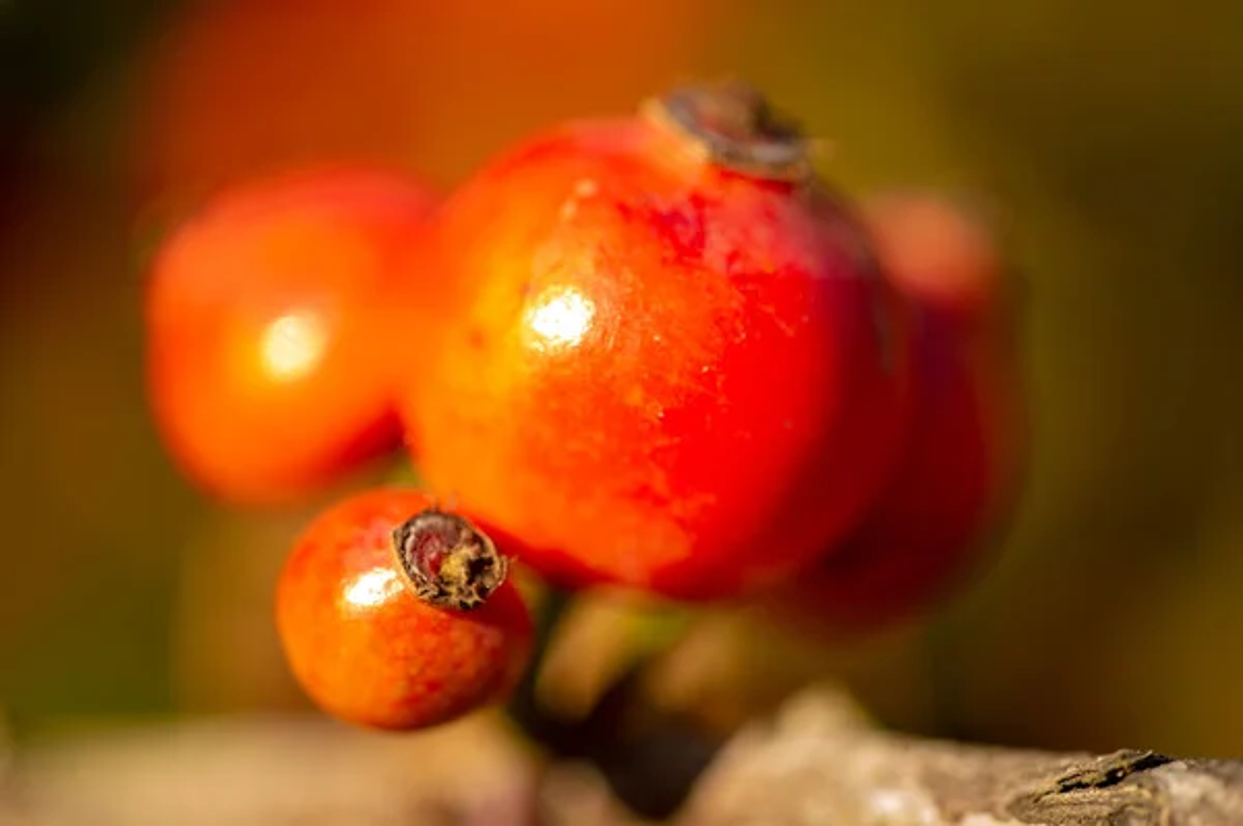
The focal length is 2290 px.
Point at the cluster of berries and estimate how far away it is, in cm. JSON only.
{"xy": [583, 390], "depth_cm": 4.3}
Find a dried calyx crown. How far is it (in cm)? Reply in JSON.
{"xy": [734, 129], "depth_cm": 4.7}
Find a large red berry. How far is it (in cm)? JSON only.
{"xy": [659, 350], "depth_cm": 4.3}
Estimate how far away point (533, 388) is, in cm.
4.3
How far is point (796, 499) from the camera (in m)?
0.045
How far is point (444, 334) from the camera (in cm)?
4.5
